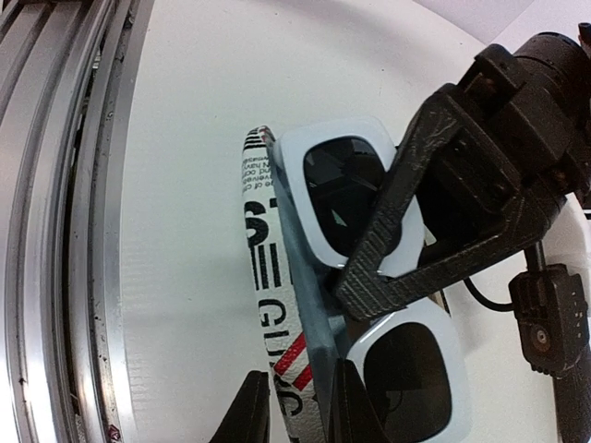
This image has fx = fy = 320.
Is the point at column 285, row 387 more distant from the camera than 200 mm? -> no
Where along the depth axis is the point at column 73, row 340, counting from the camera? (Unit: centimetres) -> 11.3 cm
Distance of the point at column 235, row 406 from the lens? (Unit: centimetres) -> 6.9 cm
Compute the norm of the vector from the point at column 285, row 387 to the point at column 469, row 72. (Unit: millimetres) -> 127 mm
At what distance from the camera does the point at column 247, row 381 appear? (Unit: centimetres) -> 8.0 cm
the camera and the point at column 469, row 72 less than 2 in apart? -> no
